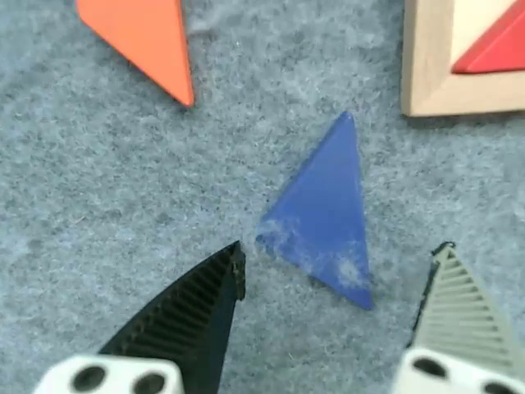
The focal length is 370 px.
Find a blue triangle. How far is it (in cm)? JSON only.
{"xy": [312, 227], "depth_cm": 11.4}
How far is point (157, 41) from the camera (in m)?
0.096
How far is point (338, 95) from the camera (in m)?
0.109
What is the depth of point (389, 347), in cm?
14.1
